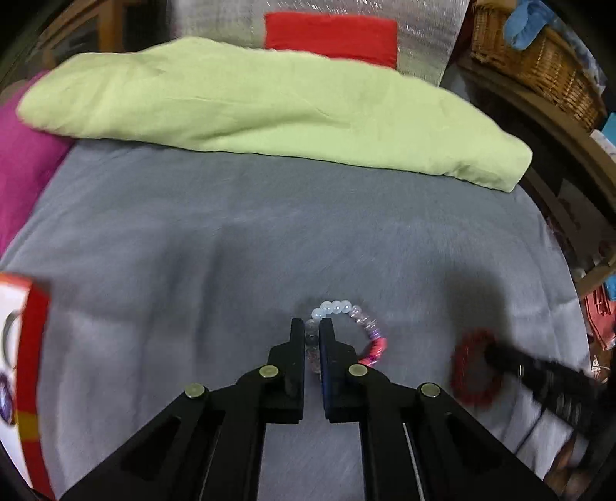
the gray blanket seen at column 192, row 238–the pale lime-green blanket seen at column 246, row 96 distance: 16.7 cm
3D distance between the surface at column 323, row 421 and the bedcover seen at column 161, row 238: 18.4 cm
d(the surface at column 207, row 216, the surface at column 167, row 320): 9.6 cm
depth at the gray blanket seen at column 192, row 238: 17.6 cm
